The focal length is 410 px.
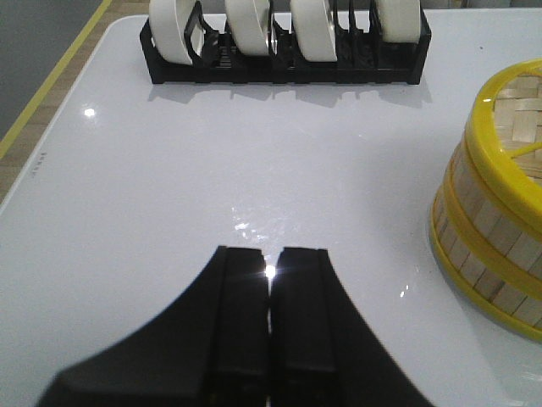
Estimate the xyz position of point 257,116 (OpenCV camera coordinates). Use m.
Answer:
(-0.019, -0.095, 0.580)

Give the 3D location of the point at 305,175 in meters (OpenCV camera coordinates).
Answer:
(0.041, -0.011, 0.502)

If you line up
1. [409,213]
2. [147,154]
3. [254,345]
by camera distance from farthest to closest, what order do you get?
[147,154], [409,213], [254,345]

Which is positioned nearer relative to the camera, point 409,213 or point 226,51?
point 409,213

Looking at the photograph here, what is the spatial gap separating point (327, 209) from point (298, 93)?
8.66 inches

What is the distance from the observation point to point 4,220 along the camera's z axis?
473 mm

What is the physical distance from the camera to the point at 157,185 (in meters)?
0.50

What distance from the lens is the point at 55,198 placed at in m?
0.49

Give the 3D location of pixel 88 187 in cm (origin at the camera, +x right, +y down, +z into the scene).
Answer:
(-22.0, 0.4, 50.2)

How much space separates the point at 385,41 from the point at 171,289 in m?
0.44

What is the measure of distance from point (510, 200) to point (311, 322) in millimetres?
269

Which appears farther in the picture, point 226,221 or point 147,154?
point 147,154

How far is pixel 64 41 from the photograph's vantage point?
2.19 m

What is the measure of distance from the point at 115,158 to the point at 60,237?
124 mm

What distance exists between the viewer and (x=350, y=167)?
50.8 centimetres

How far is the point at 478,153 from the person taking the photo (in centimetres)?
32.3

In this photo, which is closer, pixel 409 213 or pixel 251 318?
pixel 251 318

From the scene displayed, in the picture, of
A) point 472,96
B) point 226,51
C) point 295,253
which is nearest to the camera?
point 295,253

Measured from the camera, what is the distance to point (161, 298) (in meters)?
0.40

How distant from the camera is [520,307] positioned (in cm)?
34.5

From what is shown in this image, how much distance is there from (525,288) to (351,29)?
473 millimetres

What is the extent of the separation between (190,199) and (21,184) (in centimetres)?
21.1

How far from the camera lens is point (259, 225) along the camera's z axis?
1.489ft
